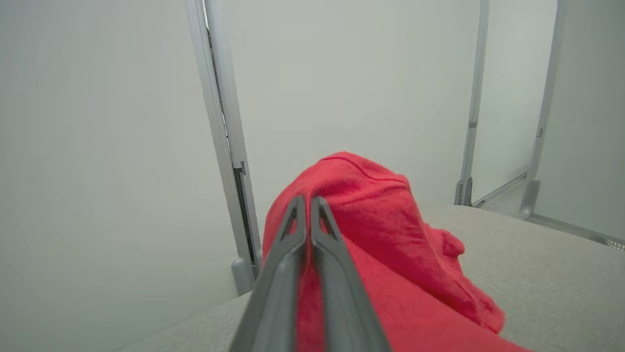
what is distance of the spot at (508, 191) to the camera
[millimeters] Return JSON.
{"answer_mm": 1396}
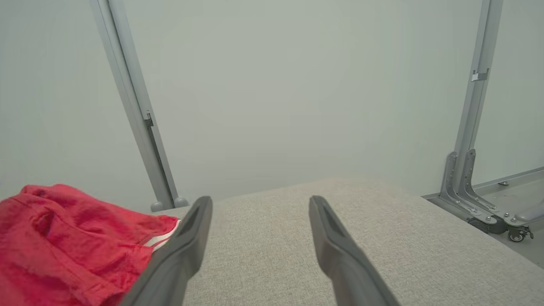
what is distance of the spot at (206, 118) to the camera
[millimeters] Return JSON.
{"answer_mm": 660}
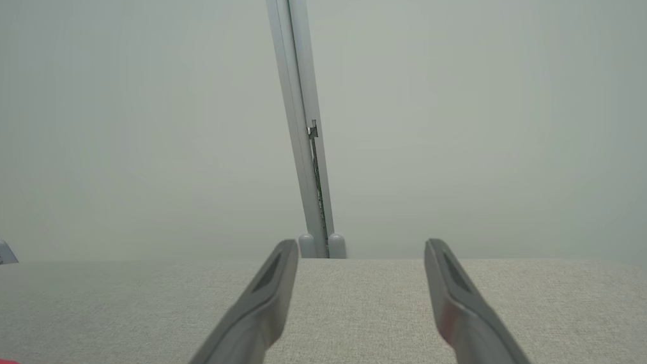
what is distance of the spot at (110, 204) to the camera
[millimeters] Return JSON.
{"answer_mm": 826}
